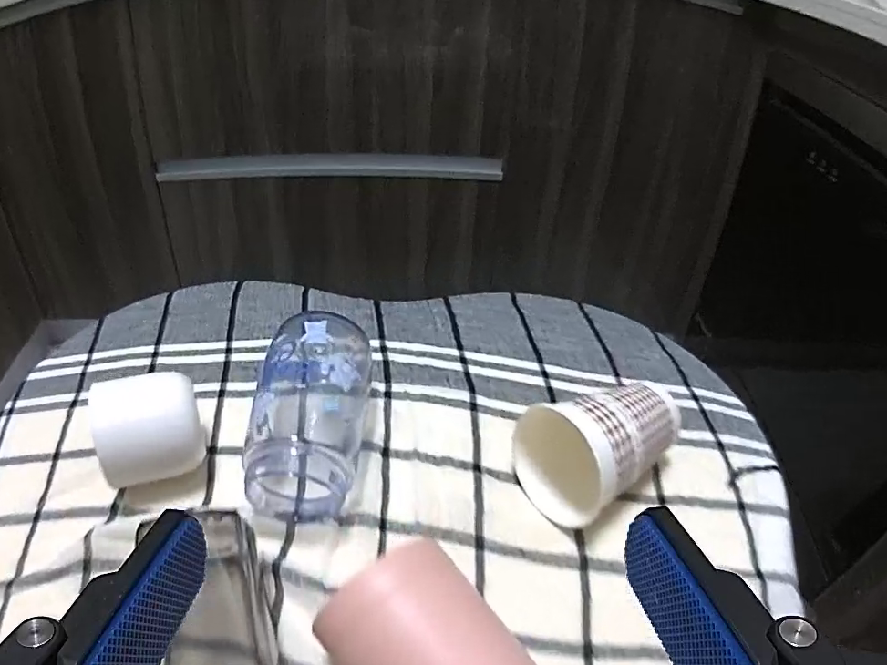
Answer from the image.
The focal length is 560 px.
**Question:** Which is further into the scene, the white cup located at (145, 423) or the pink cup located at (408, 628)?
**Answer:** the white cup

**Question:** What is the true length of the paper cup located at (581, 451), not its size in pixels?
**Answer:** 10.5 cm

